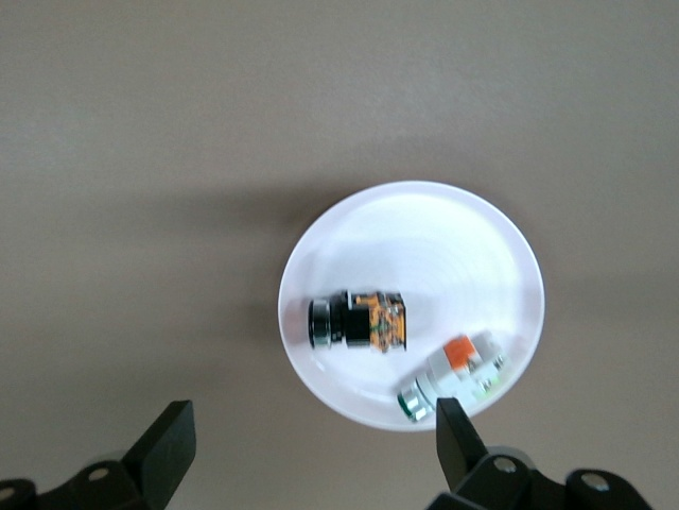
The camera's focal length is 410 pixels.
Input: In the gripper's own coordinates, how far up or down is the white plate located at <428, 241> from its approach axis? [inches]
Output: It's 2.2 in up.
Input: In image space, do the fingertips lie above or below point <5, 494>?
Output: In the image, the fingertips are above point <5, 494>.
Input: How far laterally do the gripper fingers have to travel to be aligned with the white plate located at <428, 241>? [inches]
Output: 2.9 in right or so.
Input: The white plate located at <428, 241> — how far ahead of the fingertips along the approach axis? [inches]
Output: Around 5.2 in to go.
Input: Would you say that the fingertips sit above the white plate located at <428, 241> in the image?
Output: No.
